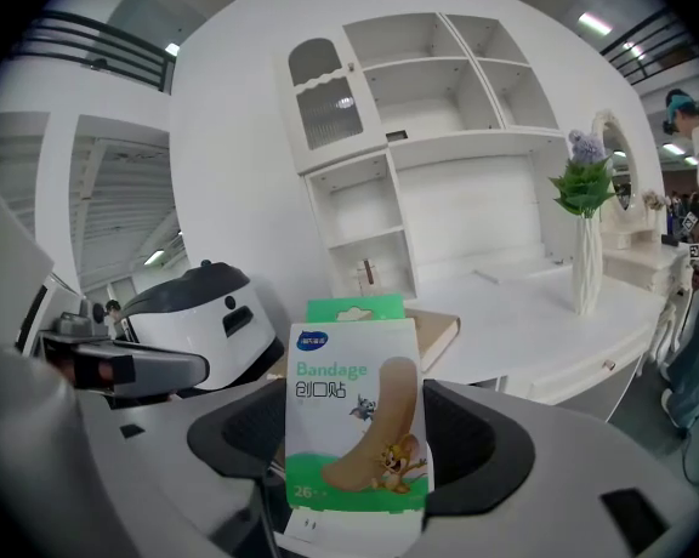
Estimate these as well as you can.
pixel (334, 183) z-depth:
68 centimeters
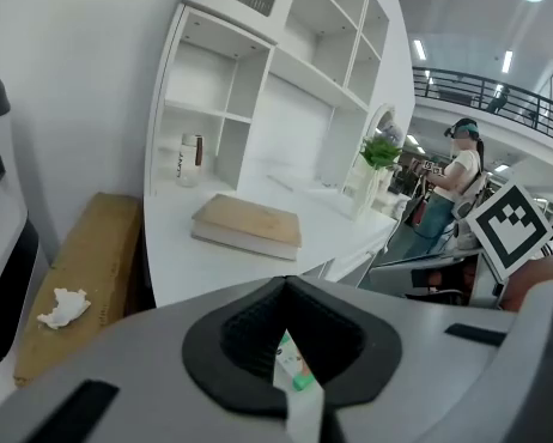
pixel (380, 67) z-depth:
70 centimeters
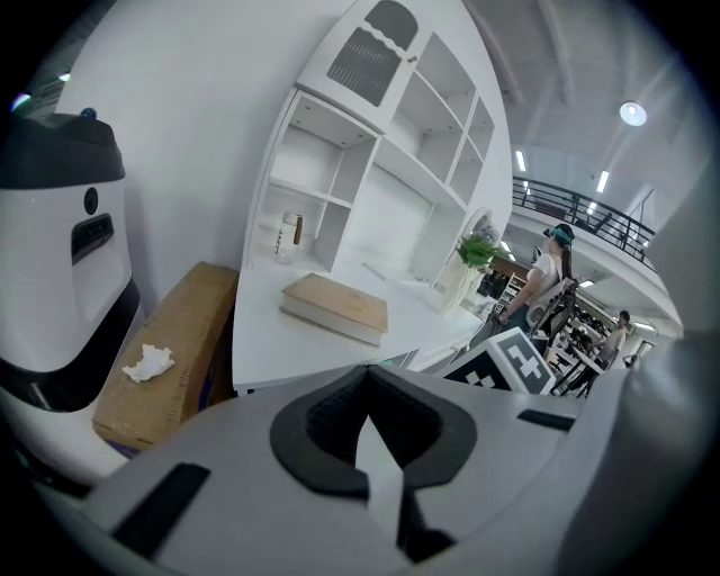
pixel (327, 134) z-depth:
48 centimeters
